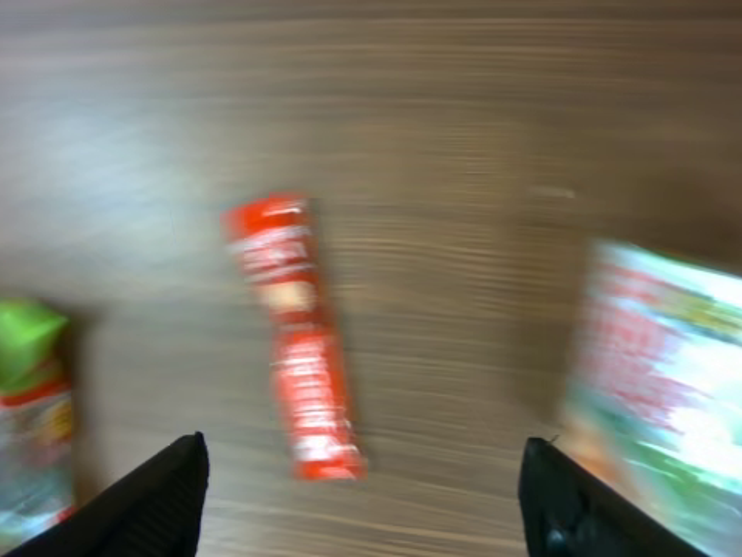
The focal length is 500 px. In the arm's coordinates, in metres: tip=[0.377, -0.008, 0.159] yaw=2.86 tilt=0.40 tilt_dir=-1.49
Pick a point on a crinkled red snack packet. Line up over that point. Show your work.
Crinkled red snack packet: at (272, 248)
Going straight down, the gripper lands at: (413, 325)
Offset right in the picture ≈ -0.077 m
Offset up in the picture ≈ 0.040 m
Picture right, in the arm's axes = (cos(yaw), sin(yaw)) = (cos(2.86), sin(2.86)) = (-0.961, 0.278)
Picture up, in the arm's axes = (-sin(yaw), cos(yaw)) = (-0.278, -0.961)
Move = offset right × picture right + offset up × picture up = -0.077 × (-0.961, 0.278) + 0.040 × (-0.278, -0.961) = (0.063, -0.060) m
Target = tip + move = (0.377, -0.008) + (0.063, -0.060) = (0.440, -0.068) m
Distance to move = √(0.063² + (-0.060)²) = 0.087 m
Already lined up (within 0.02 m)? 0.087 ≥ 0.02, so no
